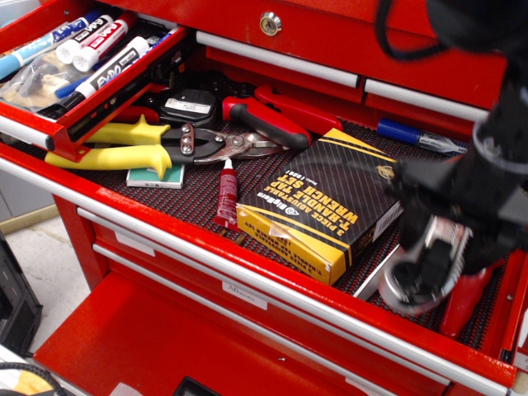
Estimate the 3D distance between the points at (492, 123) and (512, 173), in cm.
2.7
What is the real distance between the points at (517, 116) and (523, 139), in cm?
1.1
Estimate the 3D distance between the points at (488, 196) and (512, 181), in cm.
1.8
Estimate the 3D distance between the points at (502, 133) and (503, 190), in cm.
3.6
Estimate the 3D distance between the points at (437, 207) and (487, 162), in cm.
6.4
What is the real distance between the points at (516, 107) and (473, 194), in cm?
6.0
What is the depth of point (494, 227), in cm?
30.1
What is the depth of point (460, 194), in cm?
28.5
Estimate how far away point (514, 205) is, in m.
0.288
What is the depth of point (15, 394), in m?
0.252
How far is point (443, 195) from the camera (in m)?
0.312
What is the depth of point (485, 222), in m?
0.302
